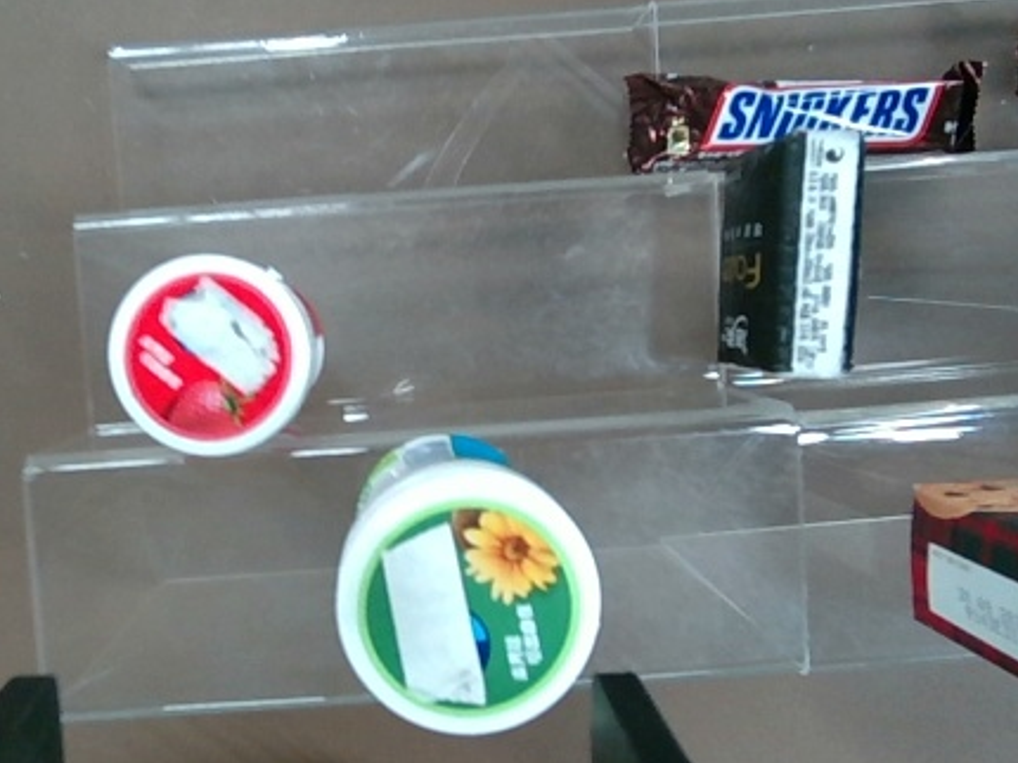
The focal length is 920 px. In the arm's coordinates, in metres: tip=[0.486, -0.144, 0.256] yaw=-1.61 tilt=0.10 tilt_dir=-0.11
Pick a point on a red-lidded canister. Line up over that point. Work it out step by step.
Red-lidded canister: at (214, 347)
Going straight down, the gripper lands at: (339, 629)
Gap right in the image ≈ -0.035 m
Gap up in the image ≈ 0.059 m
Image right, in the arm's axes = (cos(yaw), sin(yaw)) = (cos(-1.61), sin(-1.61)) = (-0.039, -0.999)
Image up, in the arm's axes = (-sin(yaw), cos(yaw)) = (0.999, -0.039)
Move = gap right · image right + gap up · image up = -0.035 · (-0.039, -0.999) + 0.059 · (0.999, -0.039) = (0.060, 0.033) m
New position = tip + move = (0.486, -0.144) + (0.060, 0.033) = (0.546, -0.111) m
Distance to move = √(0.060² + 0.033²) = 0.068 m
Lined up before the move (within 0.02 m)? 0.068 ≥ 0.02, so no
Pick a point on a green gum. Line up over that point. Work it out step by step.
Green gum: at (472, 595)
Going straight down, the gripper lands at: (339, 629)
Gap right in the image ≈ 0.027 m
Gap up in the image ≈ 0.007 m
Image right, in the arm's axes = (cos(yaw), sin(yaw)) = (cos(-1.61), sin(-1.61)) = (-0.039, -0.999)
Image up, in the arm's axes = (-sin(yaw), cos(yaw)) = (0.999, -0.039)
Move = gap right · image right + gap up · image up = 0.027 · (-0.039, -0.999) + 0.007 · (0.999, -0.039) = (0.006, -0.027) m
New position = tip + move = (0.486, -0.144) + (0.006, -0.027) = (0.492, -0.171) m
Distance to move = √(0.006² + (-0.027)²) = 0.028 m
Lined up before the move (within 0.02 m)? 0.028 ≥ 0.02, so no
